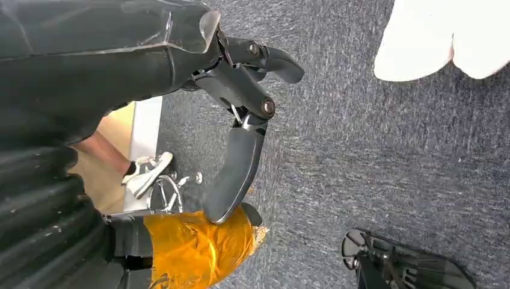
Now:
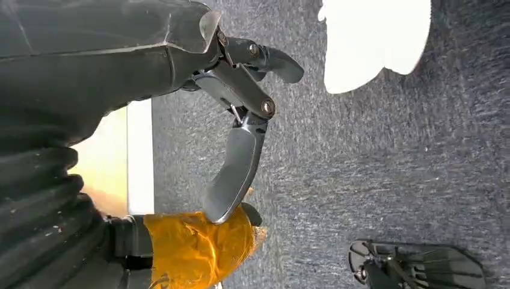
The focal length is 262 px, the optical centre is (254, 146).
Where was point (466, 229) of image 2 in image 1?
[473, 249]
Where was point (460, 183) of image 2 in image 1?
[483, 204]
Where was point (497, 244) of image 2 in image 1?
[500, 271]
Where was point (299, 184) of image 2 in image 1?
[310, 159]
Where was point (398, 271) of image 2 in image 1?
[390, 269]
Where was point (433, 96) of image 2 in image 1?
[490, 105]
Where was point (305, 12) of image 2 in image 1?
out of view
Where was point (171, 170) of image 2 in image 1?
[180, 109]
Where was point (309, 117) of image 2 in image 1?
[339, 91]
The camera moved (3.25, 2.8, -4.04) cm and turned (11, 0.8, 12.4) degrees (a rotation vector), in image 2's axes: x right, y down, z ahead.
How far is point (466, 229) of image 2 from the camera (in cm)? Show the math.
Match in image 1: (473, 249)
Lens distortion: small
Corrected for the turn = (473, 249) rotated by (-11, -0.8, -12.4) degrees = (508, 255)
Parallax in x = 508 - 466 = 42 px
Pixels from centre = 508 - 254 = 254 px
Depth = (focal length * move right - pixels from centre * move ahead) / parallax = (262 * 3.25 - 254 * (-4.04)) / 42 = (851.5 - (-1026.16)) / 42 = 1877.66 / 42 = 44.7 cm
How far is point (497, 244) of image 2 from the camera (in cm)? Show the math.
Match in image 1: (500, 271)
Lens distortion: small
Corrected for the turn = (500, 271) rotated by (-11, -0.8, -12.4) degrees = (545, 273)
Parallax in x = 545 - 497 = 48 px
Pixels from centre = 545 - 254 = 291 px
Depth = (focal length * move right - pixels from centre * move ahead) / parallax = (262 * 3.25 - 291 * (-4.04)) / 48 = (851.5 - (-1175.64)) / 48 = 2027.14 / 48 = 42.2 cm
